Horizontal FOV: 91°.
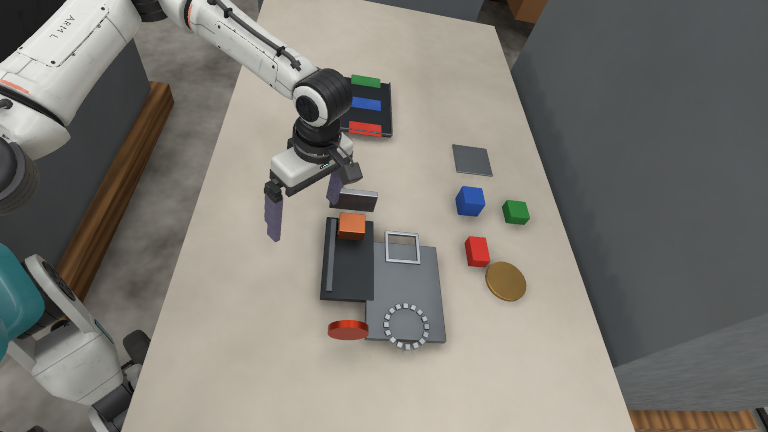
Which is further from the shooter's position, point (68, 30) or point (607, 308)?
point (607, 308)

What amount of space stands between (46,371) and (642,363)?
1.203m

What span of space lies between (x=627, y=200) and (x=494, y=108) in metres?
0.480

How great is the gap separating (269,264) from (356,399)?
0.293 meters

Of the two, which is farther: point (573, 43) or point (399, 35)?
point (399, 35)

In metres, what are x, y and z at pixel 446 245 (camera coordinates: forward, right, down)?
(0.839, 0.138, 0.065)

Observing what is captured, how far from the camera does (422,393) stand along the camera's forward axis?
2.139ft

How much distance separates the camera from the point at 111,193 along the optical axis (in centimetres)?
147.6

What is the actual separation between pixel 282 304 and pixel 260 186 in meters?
0.279

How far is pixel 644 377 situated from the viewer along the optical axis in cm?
93.0

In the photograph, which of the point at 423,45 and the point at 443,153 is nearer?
the point at 443,153

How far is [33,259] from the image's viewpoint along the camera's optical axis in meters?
0.725

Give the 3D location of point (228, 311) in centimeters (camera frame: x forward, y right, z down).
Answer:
(66.6, -27.3, 16.8)

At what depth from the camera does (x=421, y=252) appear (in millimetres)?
790

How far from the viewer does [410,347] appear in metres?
0.667

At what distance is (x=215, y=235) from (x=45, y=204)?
0.870m

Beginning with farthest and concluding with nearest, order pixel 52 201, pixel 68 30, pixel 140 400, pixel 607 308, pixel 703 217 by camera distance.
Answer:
1. pixel 52 201
2. pixel 607 308
3. pixel 703 217
4. pixel 140 400
5. pixel 68 30

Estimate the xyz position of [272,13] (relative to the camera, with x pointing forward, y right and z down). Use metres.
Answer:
(1.223, -0.360, -0.654)

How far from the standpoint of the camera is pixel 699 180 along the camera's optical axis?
69.3cm

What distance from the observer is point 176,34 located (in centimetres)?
228.8

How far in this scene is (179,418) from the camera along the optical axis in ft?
1.851

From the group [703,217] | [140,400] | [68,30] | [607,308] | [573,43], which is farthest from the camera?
[573,43]

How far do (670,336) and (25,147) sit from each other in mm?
1030
